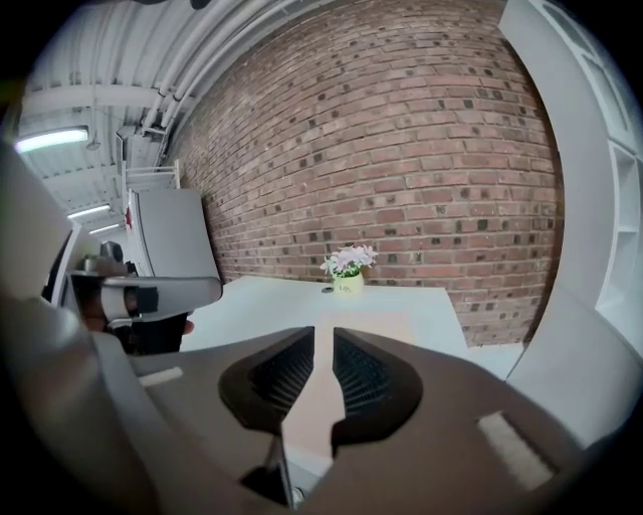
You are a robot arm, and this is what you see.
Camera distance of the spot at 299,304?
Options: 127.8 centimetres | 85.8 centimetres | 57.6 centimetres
57.6 centimetres
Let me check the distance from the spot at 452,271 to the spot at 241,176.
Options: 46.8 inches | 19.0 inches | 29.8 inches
46.8 inches
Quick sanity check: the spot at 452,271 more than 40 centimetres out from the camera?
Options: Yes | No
Yes
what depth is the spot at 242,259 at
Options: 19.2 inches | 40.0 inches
40.0 inches
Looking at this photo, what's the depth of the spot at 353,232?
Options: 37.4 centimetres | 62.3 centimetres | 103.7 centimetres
62.3 centimetres
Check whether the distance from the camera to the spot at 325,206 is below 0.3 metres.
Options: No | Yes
No
